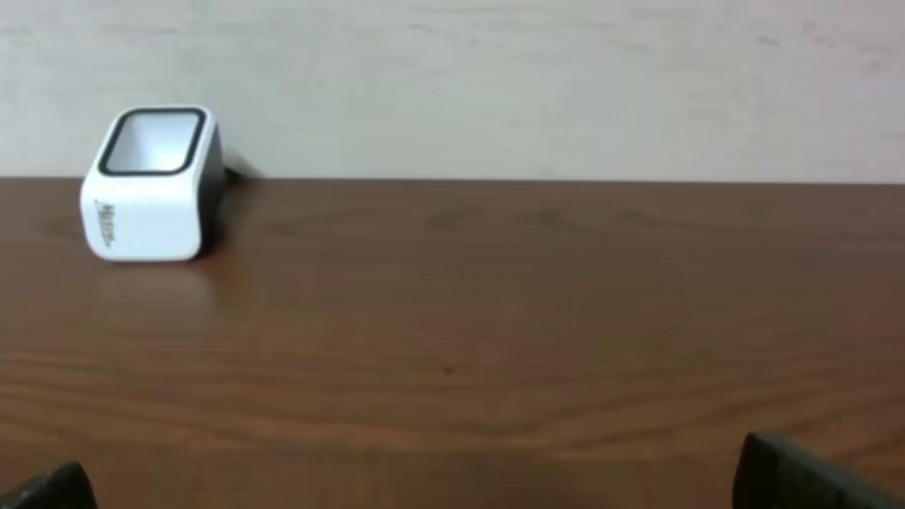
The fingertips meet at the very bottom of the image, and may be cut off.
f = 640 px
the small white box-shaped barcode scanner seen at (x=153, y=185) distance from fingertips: 420 mm
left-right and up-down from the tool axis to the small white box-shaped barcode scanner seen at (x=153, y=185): left: 180 mm, then down: 62 mm
